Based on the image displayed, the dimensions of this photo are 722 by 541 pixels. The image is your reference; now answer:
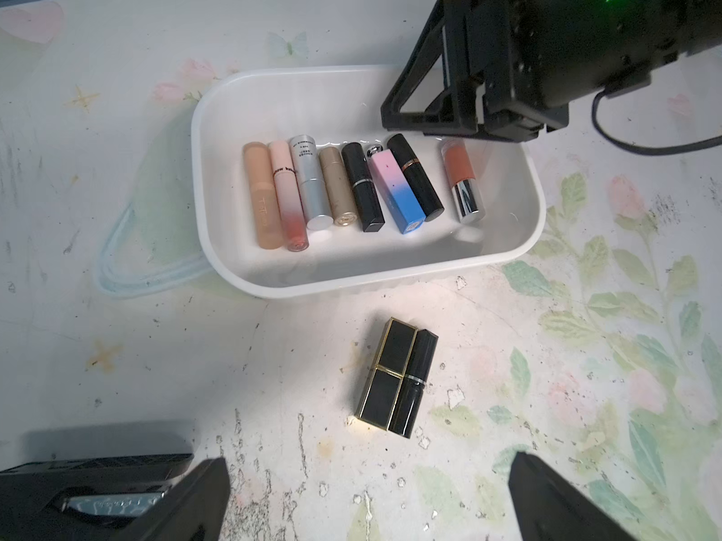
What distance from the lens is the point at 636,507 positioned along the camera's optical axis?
229 mm

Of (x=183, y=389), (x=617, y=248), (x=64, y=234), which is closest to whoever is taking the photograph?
(x=183, y=389)

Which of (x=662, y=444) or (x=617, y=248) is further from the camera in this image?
(x=617, y=248)

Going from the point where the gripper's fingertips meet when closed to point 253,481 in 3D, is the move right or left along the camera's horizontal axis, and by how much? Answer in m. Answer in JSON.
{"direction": "left", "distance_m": 0.077}

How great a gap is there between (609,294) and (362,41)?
355 mm

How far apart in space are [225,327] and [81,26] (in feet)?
1.019

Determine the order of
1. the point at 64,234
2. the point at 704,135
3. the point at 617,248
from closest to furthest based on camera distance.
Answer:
the point at 64,234, the point at 617,248, the point at 704,135

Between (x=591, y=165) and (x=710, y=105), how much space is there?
0.219m

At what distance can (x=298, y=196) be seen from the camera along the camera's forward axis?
0.839 ft

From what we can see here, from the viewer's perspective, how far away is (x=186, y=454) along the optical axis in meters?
0.204

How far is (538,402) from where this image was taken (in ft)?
0.809

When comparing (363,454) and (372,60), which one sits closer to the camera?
(363,454)

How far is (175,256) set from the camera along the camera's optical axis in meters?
0.248

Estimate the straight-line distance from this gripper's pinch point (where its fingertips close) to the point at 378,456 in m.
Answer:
0.149

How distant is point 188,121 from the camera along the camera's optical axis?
0.289 metres

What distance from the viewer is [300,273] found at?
25.5 cm

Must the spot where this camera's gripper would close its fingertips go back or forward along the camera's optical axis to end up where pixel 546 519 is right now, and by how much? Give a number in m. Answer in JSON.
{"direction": "back", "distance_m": 0.022}

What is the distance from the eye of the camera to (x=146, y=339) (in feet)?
0.744

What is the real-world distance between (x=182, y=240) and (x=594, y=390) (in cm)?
37.2

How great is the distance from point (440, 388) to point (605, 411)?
150mm

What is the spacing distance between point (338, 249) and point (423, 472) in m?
0.179

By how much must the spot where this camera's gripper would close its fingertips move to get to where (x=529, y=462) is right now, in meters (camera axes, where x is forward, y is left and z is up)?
(-0.012, -0.044, 0.007)

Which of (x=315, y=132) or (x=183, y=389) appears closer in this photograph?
(x=183, y=389)

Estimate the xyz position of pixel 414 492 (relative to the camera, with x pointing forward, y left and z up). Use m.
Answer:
(0.215, -0.040, -0.155)

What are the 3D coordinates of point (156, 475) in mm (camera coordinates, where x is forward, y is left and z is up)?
(180, 124, -117)

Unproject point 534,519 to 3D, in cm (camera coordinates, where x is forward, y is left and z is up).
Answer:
(7.4, -4.5, -6.1)

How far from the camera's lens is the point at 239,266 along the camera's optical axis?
250 millimetres
